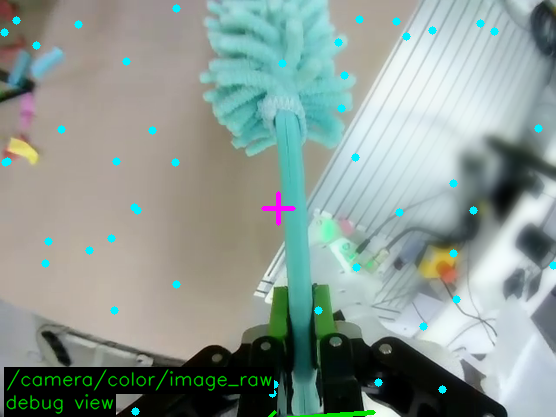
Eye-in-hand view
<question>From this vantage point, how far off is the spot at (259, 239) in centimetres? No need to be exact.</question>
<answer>about 45 cm</answer>
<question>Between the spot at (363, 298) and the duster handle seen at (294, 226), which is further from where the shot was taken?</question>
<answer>the spot at (363, 298)</answer>
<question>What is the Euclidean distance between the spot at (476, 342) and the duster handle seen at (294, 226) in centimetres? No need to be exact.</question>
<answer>about 94 cm</answer>
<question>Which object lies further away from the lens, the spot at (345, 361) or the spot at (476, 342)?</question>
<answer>the spot at (476, 342)</answer>
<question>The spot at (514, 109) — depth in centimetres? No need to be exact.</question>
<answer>about 58 cm</answer>
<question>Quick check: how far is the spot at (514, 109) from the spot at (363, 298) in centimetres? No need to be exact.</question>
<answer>about 58 cm</answer>
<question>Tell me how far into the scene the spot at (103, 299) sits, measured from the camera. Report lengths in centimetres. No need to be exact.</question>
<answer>about 44 cm</answer>
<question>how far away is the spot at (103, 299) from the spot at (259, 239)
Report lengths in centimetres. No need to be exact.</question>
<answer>about 28 cm</answer>
